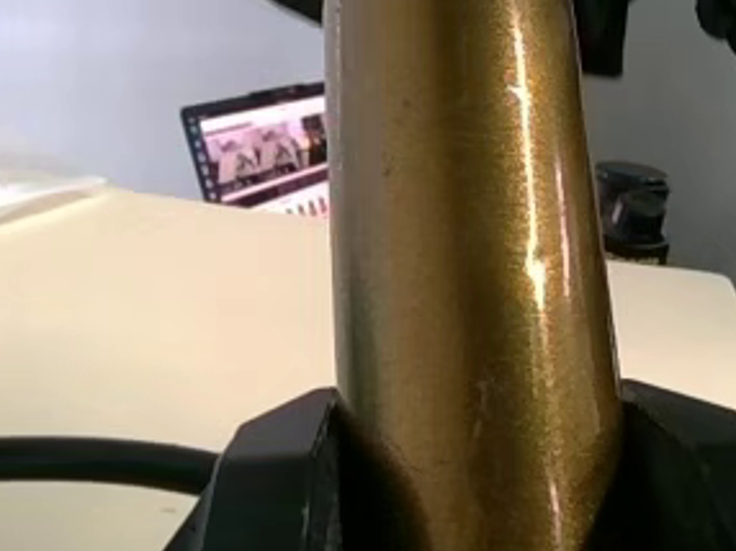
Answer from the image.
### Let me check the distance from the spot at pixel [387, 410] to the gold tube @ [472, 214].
1.8cm.

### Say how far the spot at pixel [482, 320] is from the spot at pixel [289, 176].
92.1cm.

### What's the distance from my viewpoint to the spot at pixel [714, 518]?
6.7cm.

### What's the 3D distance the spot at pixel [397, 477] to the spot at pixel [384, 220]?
2.3cm.

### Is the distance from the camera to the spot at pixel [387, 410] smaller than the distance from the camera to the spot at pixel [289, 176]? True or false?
True.

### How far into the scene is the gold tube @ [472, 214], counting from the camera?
8.7cm.

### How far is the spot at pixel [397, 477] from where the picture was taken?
8.1cm.

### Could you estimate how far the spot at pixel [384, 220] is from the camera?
8.9cm.

